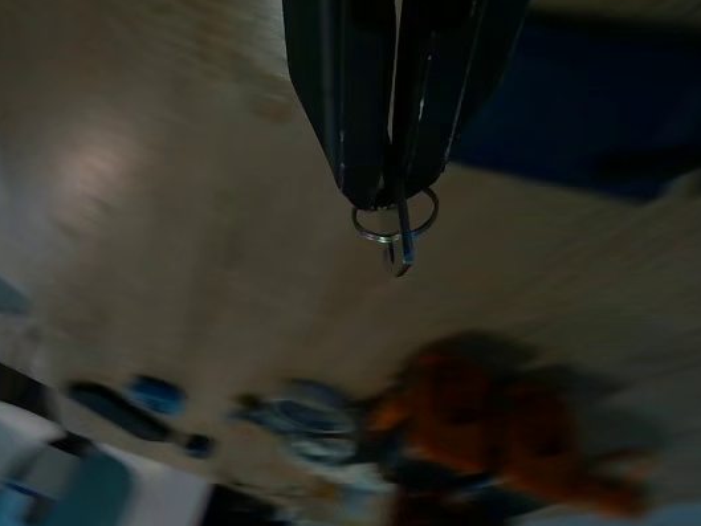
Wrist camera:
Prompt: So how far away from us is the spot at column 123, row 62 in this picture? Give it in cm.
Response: ~26.1 cm

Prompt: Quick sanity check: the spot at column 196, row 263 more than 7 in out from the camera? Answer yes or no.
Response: yes

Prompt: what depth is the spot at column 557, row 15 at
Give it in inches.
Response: ~7.7 in

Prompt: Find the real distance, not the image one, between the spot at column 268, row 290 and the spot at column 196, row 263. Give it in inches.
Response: ~2.4 in

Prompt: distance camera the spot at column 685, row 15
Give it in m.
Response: ~0.188 m

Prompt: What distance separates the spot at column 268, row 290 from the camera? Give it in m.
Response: ~0.423 m

